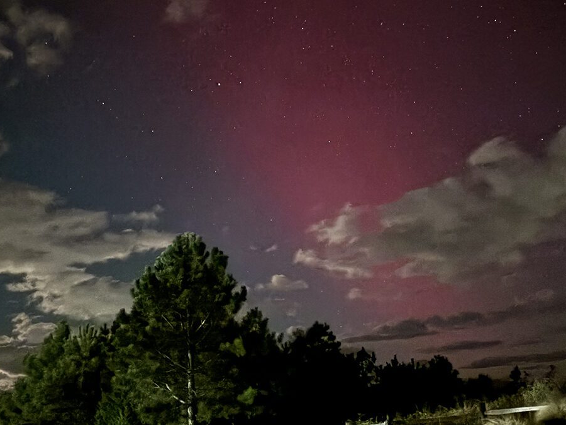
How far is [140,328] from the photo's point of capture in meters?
26.3

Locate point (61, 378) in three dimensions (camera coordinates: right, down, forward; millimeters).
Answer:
(-14231, 10745, 36580)

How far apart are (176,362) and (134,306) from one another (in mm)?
3361

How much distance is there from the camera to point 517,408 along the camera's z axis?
47.2 feet

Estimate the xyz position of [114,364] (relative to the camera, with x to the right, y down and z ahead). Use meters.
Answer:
(-8.70, 7.89, 29.15)

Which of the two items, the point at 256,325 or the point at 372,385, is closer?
the point at 256,325

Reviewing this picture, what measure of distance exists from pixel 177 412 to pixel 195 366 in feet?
7.15

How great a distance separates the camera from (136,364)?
25.4 m

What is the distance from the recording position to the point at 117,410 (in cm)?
2749

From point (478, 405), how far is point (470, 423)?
100cm

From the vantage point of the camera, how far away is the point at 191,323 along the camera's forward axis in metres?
26.7

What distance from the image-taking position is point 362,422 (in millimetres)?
20835

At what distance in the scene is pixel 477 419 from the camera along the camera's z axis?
52.5 feet

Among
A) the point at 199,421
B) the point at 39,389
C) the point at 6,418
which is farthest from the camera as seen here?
the point at 6,418

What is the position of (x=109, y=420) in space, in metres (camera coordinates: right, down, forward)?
(-8.69, 10.42, 28.27)

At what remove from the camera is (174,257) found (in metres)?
27.3

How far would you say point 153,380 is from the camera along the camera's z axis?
25656mm

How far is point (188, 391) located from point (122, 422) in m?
3.36

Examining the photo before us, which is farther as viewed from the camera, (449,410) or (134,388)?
(134,388)

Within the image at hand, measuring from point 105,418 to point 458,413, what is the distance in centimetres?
1856

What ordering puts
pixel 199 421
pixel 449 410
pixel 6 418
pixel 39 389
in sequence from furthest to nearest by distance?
pixel 6 418 > pixel 39 389 > pixel 199 421 > pixel 449 410

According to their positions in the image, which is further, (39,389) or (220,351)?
(39,389)

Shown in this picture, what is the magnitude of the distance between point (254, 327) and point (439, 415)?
42.7 ft
